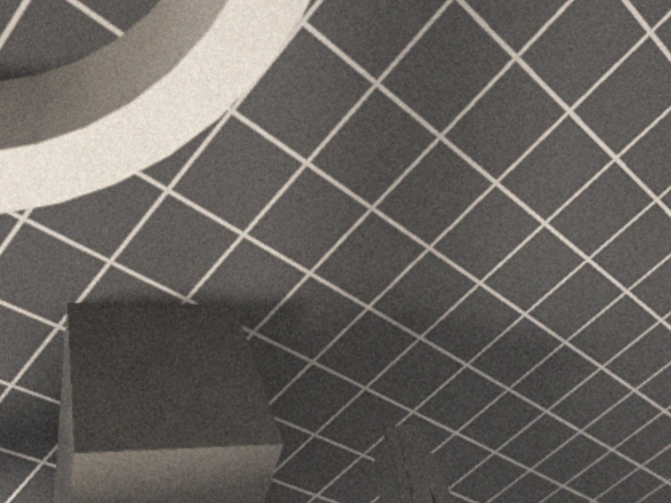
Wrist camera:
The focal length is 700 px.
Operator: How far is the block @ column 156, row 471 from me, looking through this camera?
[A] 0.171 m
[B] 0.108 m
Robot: [B]
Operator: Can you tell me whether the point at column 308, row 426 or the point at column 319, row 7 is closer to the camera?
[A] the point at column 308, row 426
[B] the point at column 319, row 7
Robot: [B]
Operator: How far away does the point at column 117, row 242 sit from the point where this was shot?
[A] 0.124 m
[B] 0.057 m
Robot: [A]
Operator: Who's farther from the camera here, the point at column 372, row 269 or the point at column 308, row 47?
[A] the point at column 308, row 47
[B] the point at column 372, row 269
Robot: [B]
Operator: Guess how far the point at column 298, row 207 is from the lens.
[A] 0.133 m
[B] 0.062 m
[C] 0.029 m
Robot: [A]
